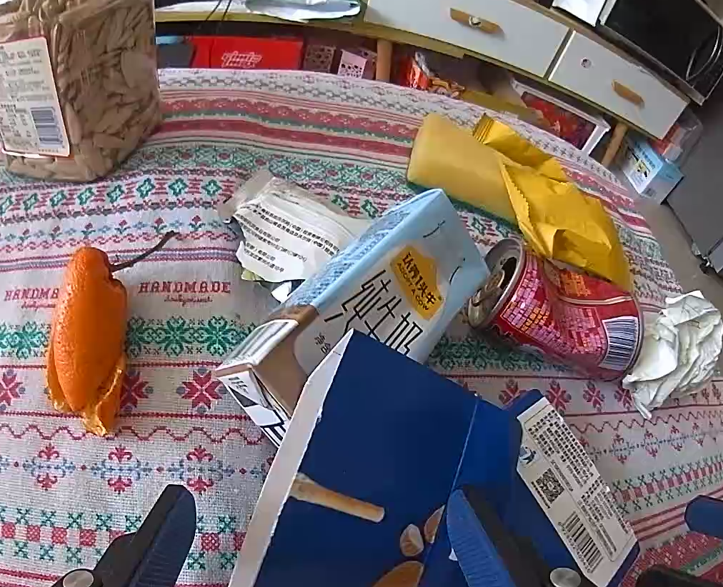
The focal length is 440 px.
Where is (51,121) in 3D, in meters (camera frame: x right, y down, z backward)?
(-0.161, -0.103, -0.182)

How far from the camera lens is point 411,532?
0.332ft

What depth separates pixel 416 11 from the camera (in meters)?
0.85

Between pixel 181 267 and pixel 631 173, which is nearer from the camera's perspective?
pixel 181 267

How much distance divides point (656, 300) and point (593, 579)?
0.26 meters

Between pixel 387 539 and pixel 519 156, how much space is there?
0.24 metres

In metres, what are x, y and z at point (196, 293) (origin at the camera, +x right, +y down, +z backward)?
(-0.073, -0.002, -0.186)

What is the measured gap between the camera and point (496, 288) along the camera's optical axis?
20.7 cm

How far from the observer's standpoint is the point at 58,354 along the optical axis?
13.3 centimetres

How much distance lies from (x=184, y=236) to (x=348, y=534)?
0.16 meters

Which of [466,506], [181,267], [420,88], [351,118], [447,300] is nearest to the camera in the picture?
[466,506]

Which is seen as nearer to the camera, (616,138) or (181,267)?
(181,267)

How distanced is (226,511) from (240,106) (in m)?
0.27

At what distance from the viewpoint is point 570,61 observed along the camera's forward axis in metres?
0.94

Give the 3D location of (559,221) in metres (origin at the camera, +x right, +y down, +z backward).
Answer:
(0.118, -0.047, -0.244)

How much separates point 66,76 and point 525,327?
25.4 centimetres

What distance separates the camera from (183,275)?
191mm

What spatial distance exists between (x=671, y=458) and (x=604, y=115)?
4.174ft

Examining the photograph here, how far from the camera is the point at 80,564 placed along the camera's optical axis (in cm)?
10.6

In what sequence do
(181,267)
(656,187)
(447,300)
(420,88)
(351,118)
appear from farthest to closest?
(656,187), (420,88), (351,118), (181,267), (447,300)

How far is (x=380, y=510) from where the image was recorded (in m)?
0.10

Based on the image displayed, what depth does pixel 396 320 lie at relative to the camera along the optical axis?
0.501 ft

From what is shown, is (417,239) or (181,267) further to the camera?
(181,267)
